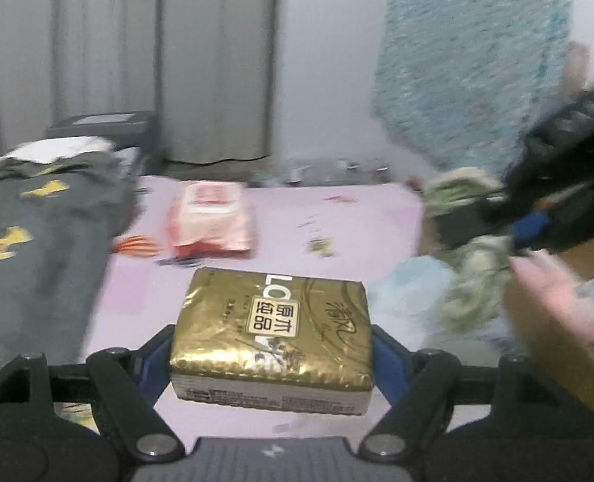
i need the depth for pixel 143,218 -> 596 millimetres
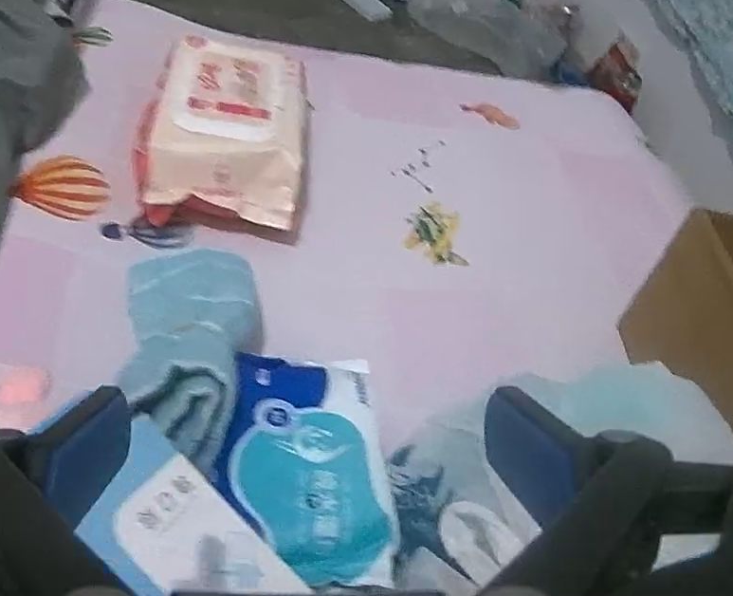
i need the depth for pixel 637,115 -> 1741 millimetres
